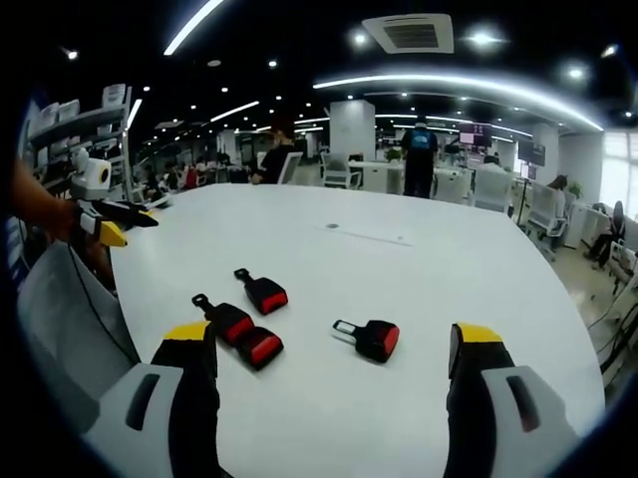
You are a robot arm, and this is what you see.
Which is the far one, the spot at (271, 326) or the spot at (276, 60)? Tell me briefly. The more distant is the spot at (276, 60).
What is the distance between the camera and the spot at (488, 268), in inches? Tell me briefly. Roughly 15.6in.
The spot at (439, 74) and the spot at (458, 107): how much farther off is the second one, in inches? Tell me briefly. That's about 42.3in.
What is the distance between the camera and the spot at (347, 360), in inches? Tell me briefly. The spot at (347, 360) sits about 9.0in away.
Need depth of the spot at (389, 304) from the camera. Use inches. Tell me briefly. I'd say 12.9in.
